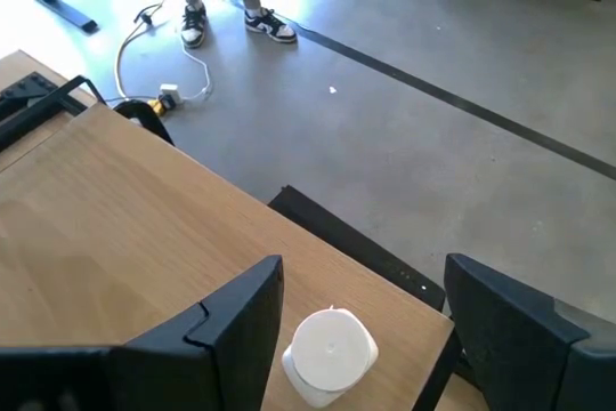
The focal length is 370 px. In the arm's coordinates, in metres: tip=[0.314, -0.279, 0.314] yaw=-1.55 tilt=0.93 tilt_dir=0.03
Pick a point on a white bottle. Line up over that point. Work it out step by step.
White bottle: at (330, 353)
Spot straight below the gripper: (357, 340)
Error right in the image ≈ -0.014 m
Error up in the image ≈ -0.006 m
Image right, in the arm's axes = (cos(yaw), sin(yaw)) = (cos(-1.55), sin(-1.55)) = (0.021, -1.000)
Image up, in the arm's axes = (-sin(yaw), cos(yaw)) = (1.000, 0.021)
Move = error right * image right + error up * image up = -0.014 * (0.021, -1.000) + (-0.006) * (1.000, 0.021) = (-0.006, 0.014) m
Target = tip + move = (0.314, -0.279) + (-0.006, 0.014) = (0.308, -0.265) m
Distance to move = sqrt((-0.006)^2 + 0.014^2) = 0.015 m
Lined up before moving (within 0.02 m)? 0.015 < 0.02, so yes
